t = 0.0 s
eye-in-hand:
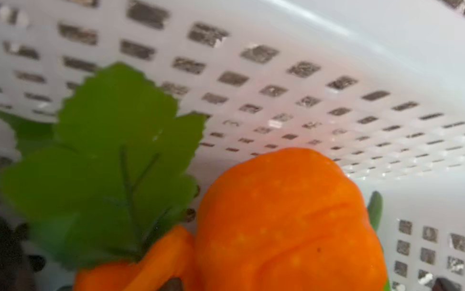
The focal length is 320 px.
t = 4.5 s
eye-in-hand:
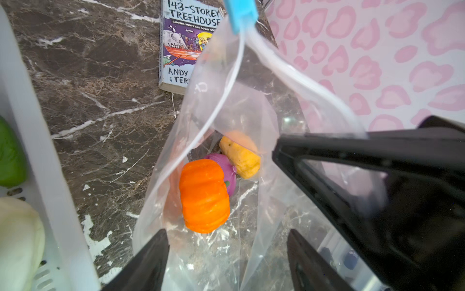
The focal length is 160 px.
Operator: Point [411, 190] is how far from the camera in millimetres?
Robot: about 71 millimetres
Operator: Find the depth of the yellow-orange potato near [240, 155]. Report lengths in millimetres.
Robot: about 281 millimetres
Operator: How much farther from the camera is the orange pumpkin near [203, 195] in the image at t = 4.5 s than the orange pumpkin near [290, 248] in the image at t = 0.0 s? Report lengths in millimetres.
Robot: 90 millimetres
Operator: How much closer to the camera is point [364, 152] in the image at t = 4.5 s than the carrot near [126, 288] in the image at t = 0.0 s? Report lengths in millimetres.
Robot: 23 millimetres
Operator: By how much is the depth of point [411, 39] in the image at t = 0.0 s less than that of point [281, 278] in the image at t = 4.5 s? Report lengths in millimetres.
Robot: 283 millimetres
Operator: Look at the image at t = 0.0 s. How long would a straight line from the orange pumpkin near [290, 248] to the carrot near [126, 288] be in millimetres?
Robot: about 42 millimetres
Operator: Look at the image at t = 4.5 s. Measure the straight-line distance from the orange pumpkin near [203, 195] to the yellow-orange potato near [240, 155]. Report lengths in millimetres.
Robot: about 118 millimetres
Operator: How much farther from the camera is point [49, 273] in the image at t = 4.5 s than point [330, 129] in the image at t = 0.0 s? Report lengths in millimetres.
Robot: 77 millimetres
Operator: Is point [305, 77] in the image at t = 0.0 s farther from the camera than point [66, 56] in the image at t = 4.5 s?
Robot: no
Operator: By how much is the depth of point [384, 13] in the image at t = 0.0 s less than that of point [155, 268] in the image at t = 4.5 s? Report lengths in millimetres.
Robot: 25 millimetres
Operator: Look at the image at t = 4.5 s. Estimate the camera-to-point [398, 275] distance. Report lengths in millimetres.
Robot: about 72 millimetres
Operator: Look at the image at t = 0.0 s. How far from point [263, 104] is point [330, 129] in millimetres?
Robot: about 26 millimetres
